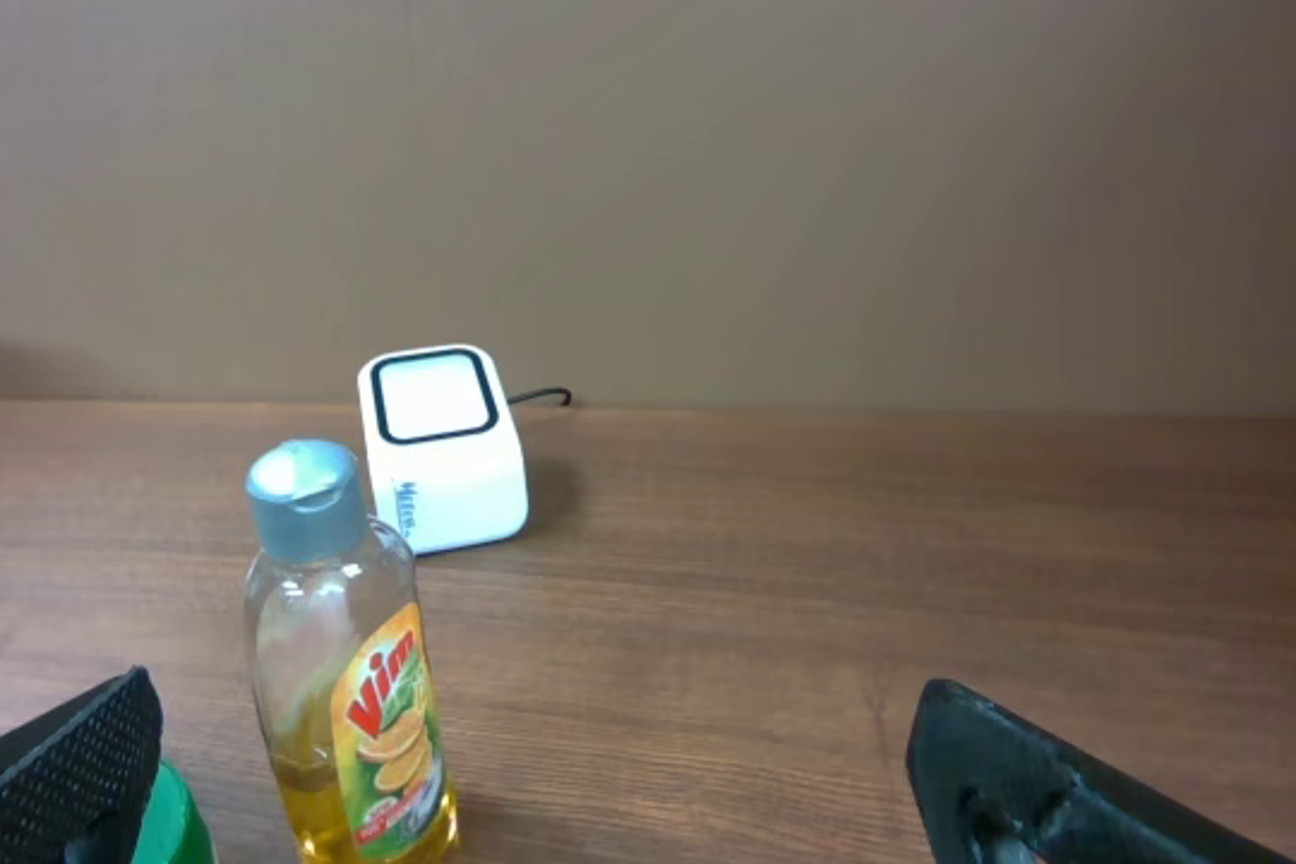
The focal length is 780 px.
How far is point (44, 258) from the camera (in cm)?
68.3
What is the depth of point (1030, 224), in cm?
52.0
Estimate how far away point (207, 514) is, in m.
0.53
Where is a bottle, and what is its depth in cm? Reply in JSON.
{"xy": [332, 608], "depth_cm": 22.9}
